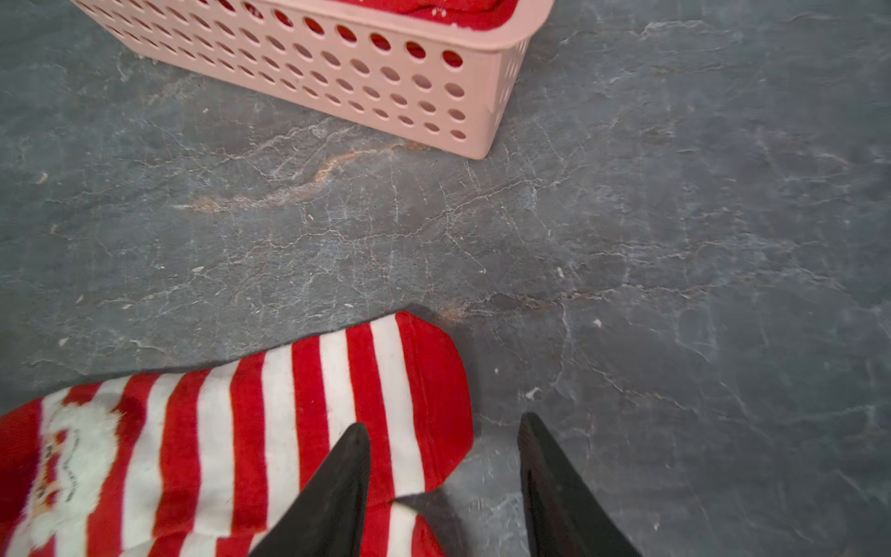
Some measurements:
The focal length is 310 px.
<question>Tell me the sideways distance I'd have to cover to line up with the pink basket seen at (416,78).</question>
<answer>1.1 centimeters to the left</answer>
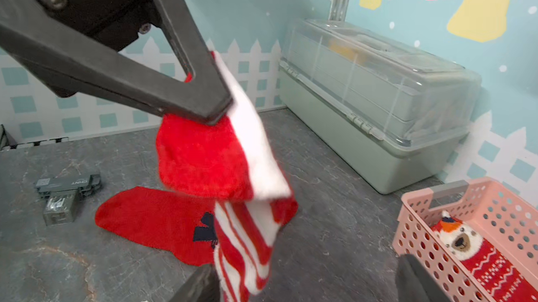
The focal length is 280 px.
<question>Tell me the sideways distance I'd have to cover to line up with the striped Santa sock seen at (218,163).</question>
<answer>3.0 centimeters to the left</answer>
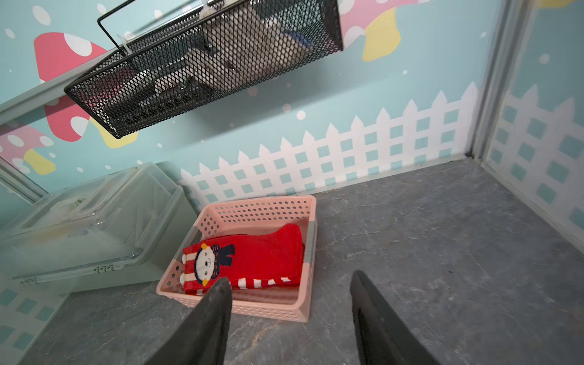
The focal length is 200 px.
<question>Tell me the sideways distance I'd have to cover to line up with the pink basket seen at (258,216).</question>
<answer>7.7 centimeters to the left</answer>
